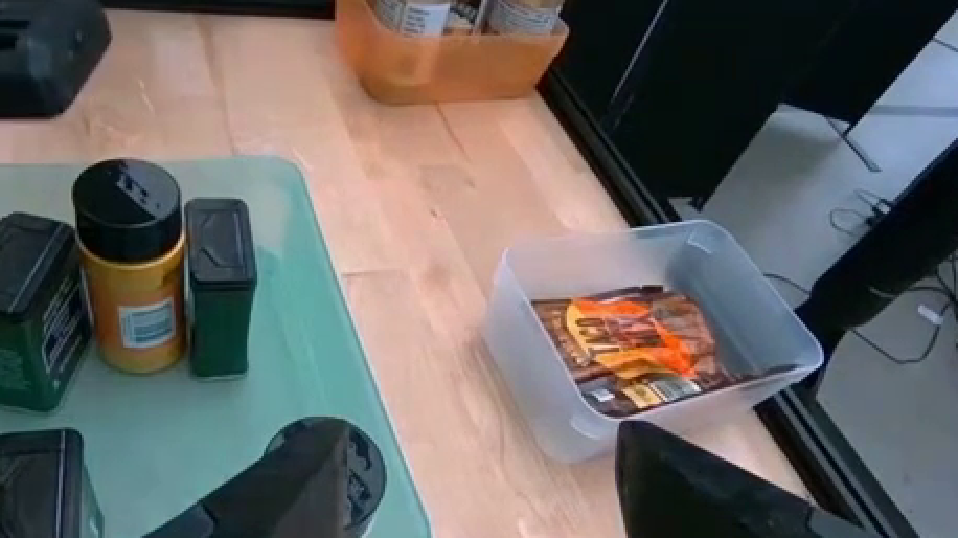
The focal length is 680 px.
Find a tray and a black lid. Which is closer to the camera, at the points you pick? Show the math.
Tray: pixel (166, 449), depth ≈ 34.3 cm
Black lid: pixel (124, 195), depth ≈ 29.1 cm
Compare the depths: 29.1 < 34.3
Closer to the camera: black lid
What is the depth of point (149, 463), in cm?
33.6
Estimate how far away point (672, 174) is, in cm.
195.6
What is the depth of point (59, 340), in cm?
32.1
